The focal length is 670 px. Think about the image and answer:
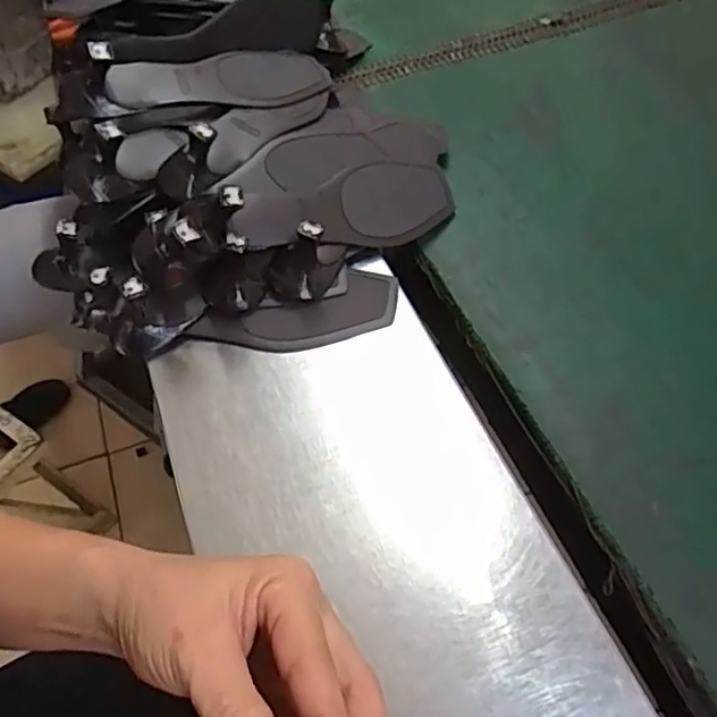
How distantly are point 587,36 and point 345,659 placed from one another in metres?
0.723

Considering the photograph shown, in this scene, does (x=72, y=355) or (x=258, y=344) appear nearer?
(x=258, y=344)

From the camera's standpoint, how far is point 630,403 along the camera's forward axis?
46.4cm

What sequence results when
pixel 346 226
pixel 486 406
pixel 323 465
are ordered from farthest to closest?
pixel 346 226, pixel 486 406, pixel 323 465

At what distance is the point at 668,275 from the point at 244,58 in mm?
405

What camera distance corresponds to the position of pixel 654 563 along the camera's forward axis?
397 millimetres

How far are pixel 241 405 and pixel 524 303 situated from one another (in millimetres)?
231

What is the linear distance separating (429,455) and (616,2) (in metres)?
0.636

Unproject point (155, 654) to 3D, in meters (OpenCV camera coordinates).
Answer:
(-0.077, 0.112, 0.253)

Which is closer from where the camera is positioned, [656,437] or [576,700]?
[576,700]

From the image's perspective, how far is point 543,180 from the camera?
599mm

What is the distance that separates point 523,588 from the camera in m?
0.374

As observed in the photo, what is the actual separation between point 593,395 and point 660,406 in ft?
0.147

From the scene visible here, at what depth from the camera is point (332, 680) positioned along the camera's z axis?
0.234 metres

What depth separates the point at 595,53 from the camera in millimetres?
721

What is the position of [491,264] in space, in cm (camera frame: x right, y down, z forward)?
(10.9, -7.7, 54.8)

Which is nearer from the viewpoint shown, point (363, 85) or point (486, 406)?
point (486, 406)

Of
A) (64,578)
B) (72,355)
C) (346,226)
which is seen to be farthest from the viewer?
(72,355)

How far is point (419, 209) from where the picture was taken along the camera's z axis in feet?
1.819

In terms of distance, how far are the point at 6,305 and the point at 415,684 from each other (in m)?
0.538

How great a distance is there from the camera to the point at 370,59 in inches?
29.18

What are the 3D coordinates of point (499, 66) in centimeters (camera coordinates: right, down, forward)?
(14.9, -30.7, 70.3)

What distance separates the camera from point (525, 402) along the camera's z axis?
473 millimetres
